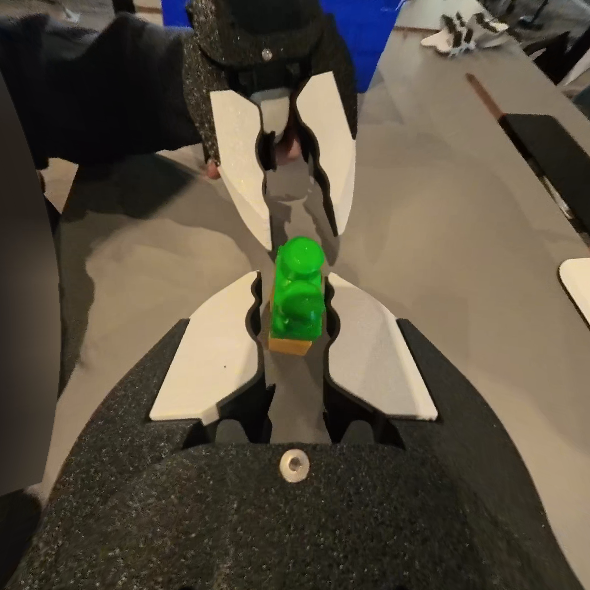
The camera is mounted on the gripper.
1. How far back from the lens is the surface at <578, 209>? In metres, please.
0.320 m
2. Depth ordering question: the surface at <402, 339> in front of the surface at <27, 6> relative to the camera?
Yep
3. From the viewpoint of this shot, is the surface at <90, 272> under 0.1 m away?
Nope
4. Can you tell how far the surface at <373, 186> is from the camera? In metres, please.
0.307 m
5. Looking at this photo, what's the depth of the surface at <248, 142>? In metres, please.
0.143 m
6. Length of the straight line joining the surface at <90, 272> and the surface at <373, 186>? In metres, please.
0.317 m
